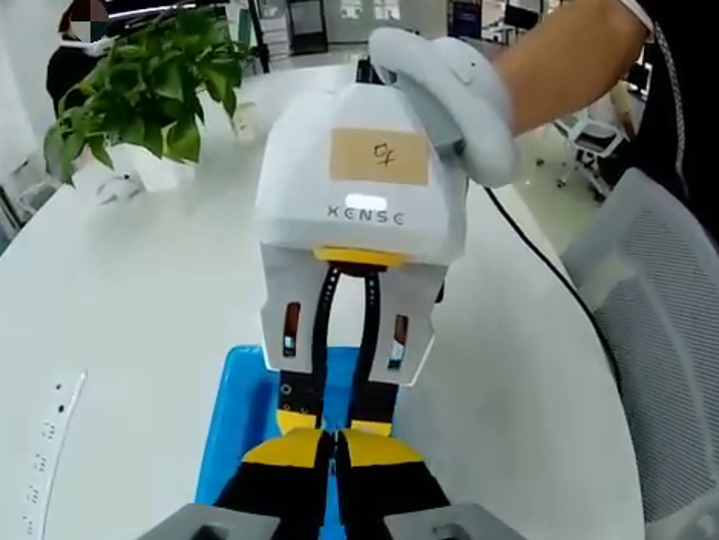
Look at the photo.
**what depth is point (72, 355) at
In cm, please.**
26.9 centimetres

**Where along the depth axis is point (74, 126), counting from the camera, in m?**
0.330 metres

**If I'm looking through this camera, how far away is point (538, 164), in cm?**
218.3 centimetres

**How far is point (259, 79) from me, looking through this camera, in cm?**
131.5 centimetres

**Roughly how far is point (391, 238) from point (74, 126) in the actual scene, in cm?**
56.9 centimetres

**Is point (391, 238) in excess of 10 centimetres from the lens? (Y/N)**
N

